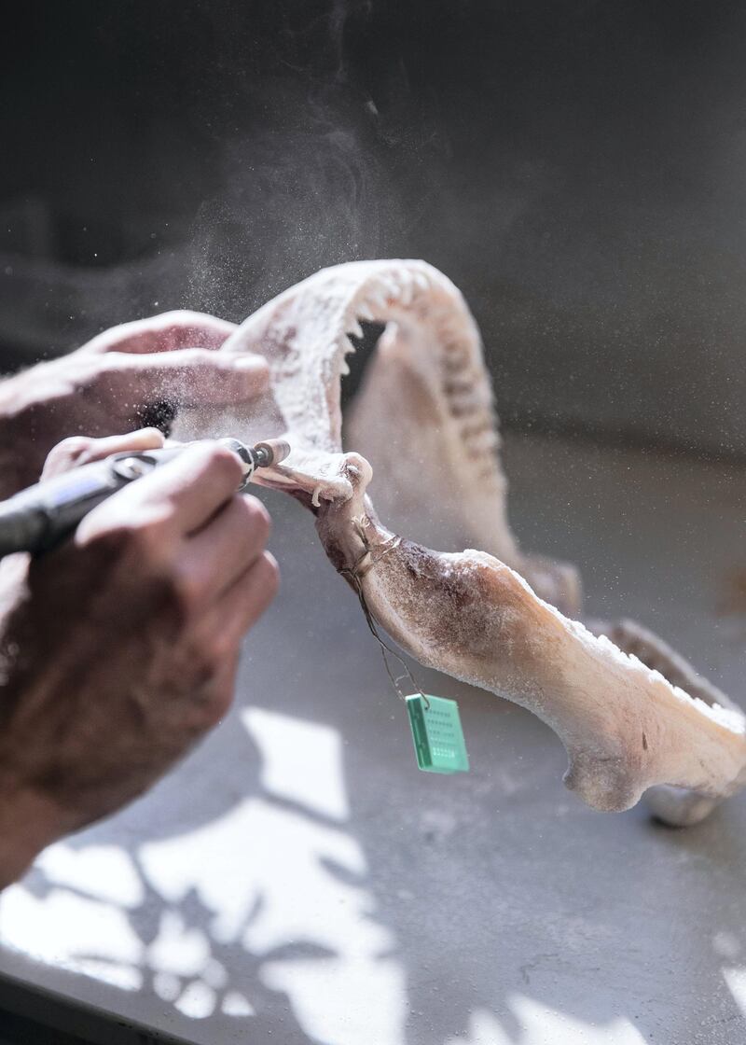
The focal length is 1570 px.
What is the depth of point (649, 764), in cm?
78.0
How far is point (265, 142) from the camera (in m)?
0.77
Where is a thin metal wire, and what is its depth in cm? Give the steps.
Pixel: (371, 620)
Opposite edges: (366, 548), (405, 698)
Span in pixels = √((405 − 366)² + (698 − 548)²) = 155 px
Real span ≈ 7.2 cm
Depth = focal length × real span / span in pixels = 1570 × 7.2 / 155 = 72.9 cm
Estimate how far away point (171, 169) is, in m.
0.81
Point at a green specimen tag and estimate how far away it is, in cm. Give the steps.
Pixel: (436, 734)
Opposite edges: (418, 693), (451, 773)
Span in pixels = √((451 − 418)² + (773 − 693)²) = 87 px
Real span ≈ 4.0 cm
Depth = focal length × real span / span in pixels = 1570 × 4.0 / 87 = 72.2 cm
